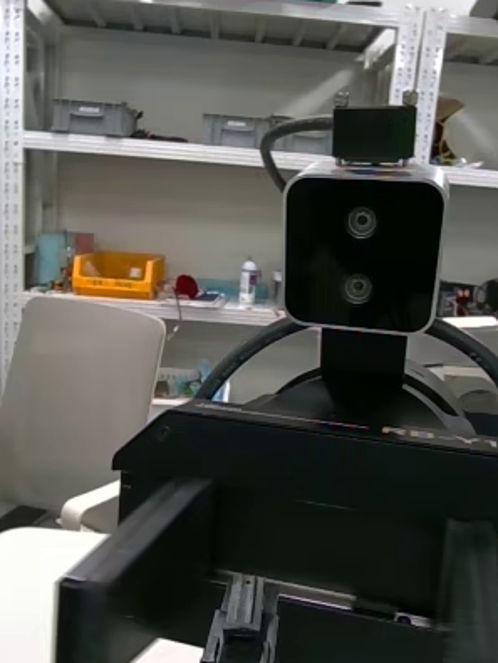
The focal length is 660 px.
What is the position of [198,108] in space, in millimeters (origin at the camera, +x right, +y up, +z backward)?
(-214, 945, -2898)

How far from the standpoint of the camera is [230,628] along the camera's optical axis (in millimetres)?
115

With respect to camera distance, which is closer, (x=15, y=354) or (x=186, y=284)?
(x=15, y=354)

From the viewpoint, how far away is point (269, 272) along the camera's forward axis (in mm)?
2991

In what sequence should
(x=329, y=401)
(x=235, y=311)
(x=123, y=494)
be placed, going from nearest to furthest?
1. (x=123, y=494)
2. (x=329, y=401)
3. (x=235, y=311)

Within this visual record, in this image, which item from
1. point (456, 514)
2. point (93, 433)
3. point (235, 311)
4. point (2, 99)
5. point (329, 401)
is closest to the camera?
point (456, 514)

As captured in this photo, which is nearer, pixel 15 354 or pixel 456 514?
pixel 456 514

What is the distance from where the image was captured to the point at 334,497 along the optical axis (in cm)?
16.5

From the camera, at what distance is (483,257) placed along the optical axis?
3078 millimetres

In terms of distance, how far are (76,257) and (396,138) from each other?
2.686 m

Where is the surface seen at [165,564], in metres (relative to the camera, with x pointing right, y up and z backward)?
(-0.021, -0.058, -0.160)

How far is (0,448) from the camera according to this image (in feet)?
4.852

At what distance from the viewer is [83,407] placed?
140.2cm

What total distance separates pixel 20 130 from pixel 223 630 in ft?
8.642

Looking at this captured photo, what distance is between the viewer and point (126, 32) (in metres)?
2.850

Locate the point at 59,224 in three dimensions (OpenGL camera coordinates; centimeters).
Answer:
(-84.0, 47.1, -297.0)

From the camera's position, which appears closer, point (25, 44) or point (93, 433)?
point (93, 433)

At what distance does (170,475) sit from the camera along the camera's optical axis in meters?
0.174

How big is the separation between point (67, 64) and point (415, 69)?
4.689 ft

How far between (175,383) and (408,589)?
105.71 inches

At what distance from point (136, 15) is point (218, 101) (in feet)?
1.530

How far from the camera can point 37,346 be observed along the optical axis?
151.1 cm

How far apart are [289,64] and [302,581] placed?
9.662ft
